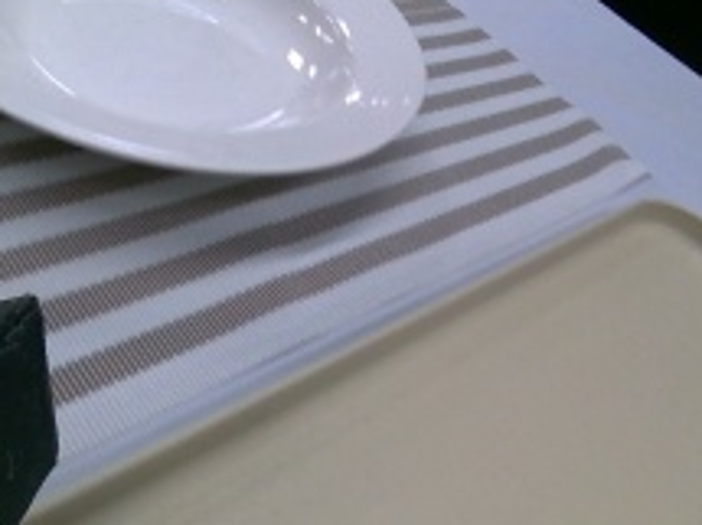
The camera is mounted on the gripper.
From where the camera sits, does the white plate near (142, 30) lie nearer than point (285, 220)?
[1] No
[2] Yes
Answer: [1] No
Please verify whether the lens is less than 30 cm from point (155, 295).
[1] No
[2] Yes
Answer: [2] Yes
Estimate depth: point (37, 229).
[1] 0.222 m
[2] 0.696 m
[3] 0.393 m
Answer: [1] 0.222 m
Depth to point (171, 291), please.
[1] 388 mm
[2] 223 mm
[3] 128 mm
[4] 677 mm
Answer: [2] 223 mm
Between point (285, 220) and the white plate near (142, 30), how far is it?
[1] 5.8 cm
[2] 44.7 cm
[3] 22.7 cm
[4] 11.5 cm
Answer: [4] 11.5 cm
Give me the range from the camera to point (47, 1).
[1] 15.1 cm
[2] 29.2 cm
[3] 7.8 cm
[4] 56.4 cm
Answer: [2] 29.2 cm
